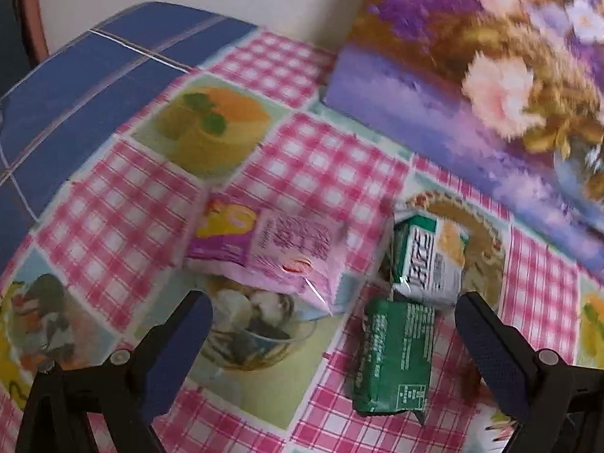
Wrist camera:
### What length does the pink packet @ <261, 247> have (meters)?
around 0.096m

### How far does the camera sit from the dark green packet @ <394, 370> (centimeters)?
The camera is 15.7cm from the dark green packet @ <394, 370>.

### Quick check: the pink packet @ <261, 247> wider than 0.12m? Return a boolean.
false

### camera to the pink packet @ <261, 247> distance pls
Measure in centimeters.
Roughly 16.8cm from the viewpoint.

